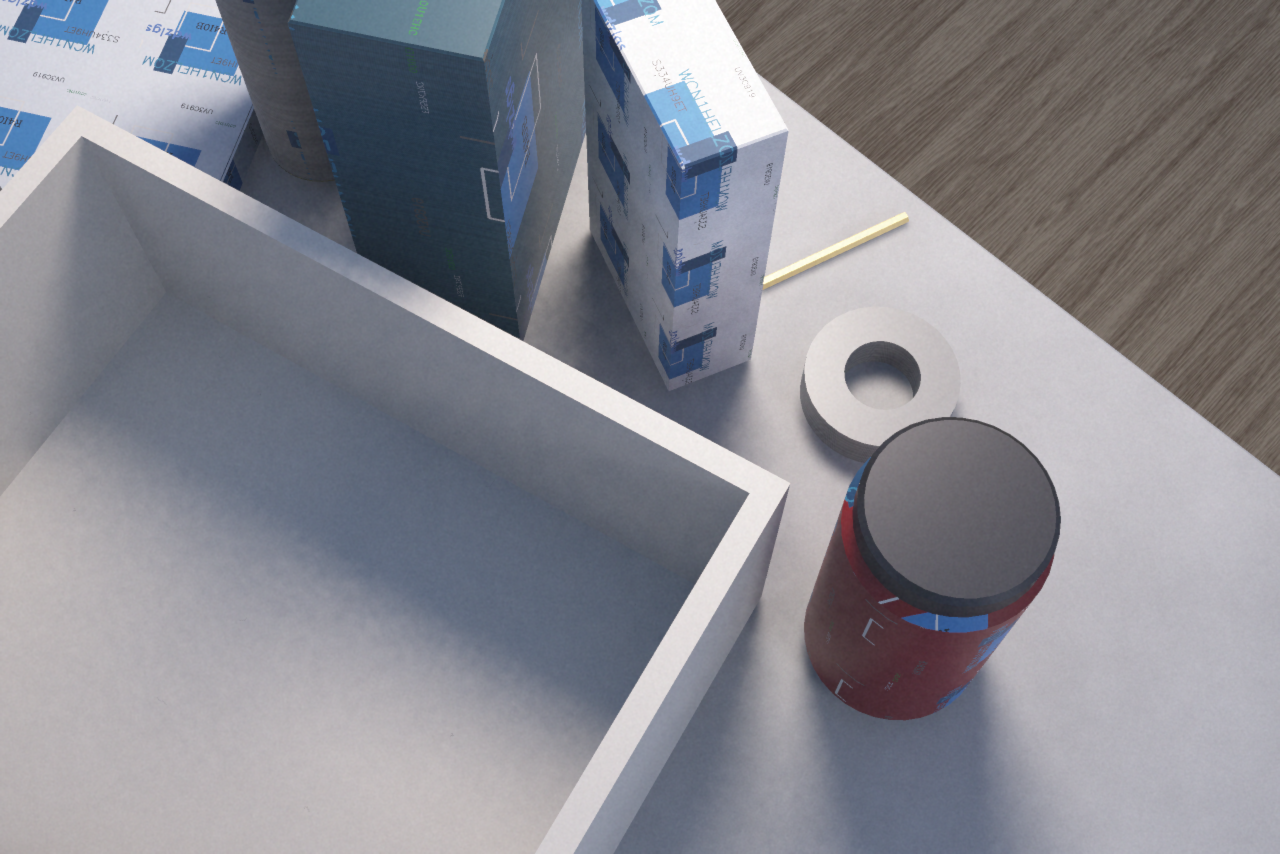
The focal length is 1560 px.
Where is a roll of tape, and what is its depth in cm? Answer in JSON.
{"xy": [882, 344], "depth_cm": 65.9}
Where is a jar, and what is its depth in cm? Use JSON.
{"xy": [930, 566], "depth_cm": 48.6}
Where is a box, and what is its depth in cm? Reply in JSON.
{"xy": [680, 177], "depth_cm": 51.9}
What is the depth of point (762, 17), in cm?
190.5
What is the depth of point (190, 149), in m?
0.691
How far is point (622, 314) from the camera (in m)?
0.682
